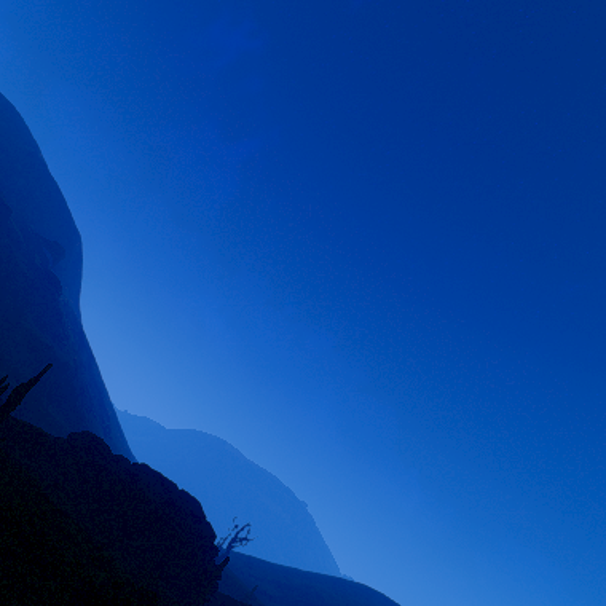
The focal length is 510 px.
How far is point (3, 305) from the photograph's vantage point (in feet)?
205

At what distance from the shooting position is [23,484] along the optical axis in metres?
17.2

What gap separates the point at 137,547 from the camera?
29146 mm

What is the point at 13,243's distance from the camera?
73.7 m

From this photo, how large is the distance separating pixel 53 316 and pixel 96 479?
49.5m

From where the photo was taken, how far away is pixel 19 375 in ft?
189

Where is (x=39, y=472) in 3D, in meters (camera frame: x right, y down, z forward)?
(-13.84, 8.84, 25.89)

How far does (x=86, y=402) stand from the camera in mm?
74669

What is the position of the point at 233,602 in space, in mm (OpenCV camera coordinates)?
(-5807, 23690, 42441)

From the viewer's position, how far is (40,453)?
30.3 meters

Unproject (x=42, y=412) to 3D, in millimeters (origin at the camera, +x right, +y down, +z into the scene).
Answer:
(-30644, 12756, 57550)

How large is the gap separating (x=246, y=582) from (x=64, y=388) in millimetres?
37416

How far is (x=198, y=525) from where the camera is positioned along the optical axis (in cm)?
3381

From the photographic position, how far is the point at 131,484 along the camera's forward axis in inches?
1244
